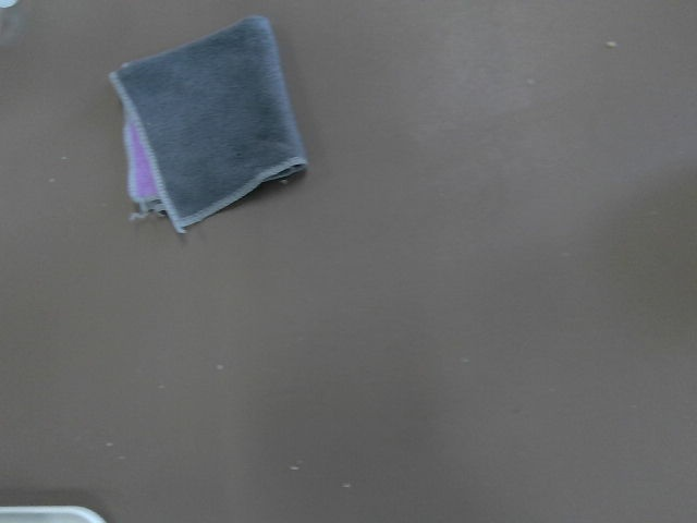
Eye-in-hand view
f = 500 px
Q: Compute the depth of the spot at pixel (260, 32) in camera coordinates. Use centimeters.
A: 37.0 cm.
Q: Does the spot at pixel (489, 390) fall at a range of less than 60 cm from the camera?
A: Yes.
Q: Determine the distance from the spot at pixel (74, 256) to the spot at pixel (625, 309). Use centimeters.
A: 38.4 cm.
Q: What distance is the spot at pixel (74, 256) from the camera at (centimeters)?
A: 37.8 cm.
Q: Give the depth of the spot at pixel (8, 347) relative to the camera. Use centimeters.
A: 37.6 cm.
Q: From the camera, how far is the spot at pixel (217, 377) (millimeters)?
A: 347 mm.
